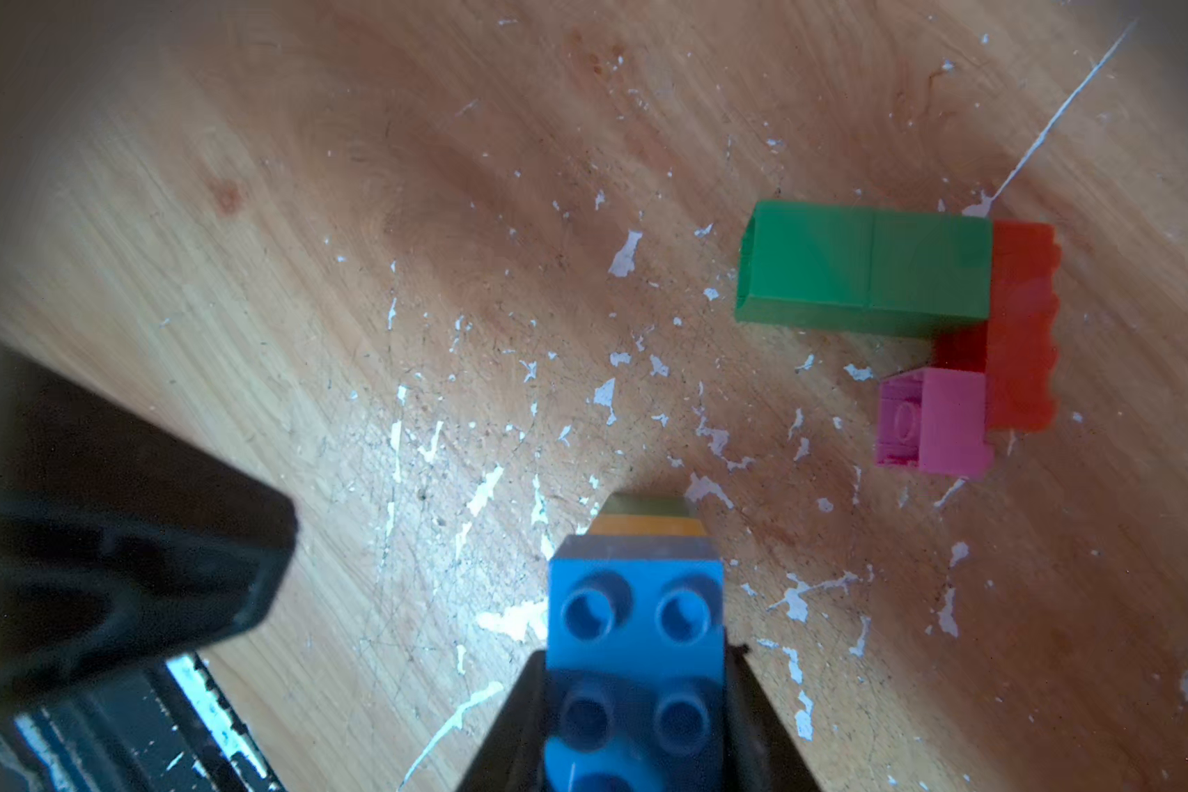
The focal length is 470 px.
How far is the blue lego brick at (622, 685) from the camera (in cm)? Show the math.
Actual span: about 3.0 cm
Opposite edges: (547, 684), (722, 687)
Span in the image = sqrt((722 - 547)^2 + (687 - 684)^2) = 175 px
Depth = focal length * actual span / span in the image = 470 * 3.0 / 175 = 8.1 cm
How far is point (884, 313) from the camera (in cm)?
15.5
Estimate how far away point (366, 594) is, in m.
0.182
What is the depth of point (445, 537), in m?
0.182
